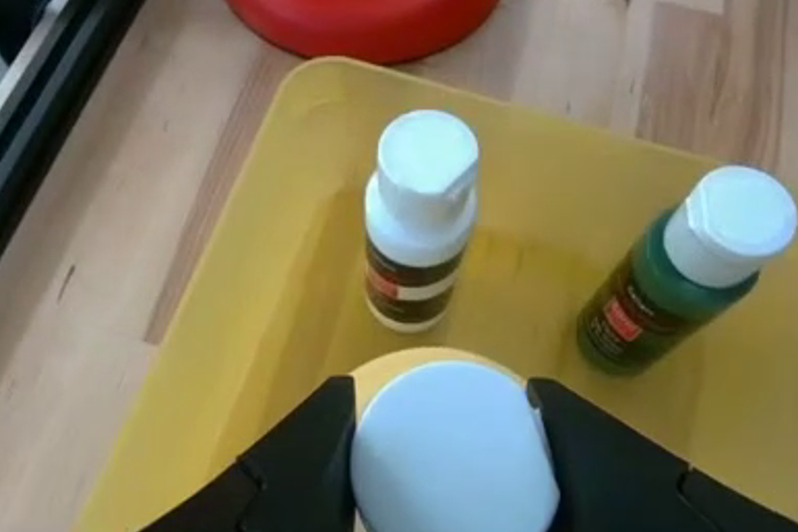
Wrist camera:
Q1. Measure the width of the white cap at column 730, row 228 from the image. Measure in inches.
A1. 1.3 in

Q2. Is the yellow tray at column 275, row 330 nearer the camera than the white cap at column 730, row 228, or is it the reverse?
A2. the white cap

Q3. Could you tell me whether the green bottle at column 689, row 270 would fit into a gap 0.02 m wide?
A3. nope

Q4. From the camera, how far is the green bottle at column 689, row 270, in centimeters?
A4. 18.3 cm

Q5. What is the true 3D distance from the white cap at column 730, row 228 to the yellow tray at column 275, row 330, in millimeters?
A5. 163 mm

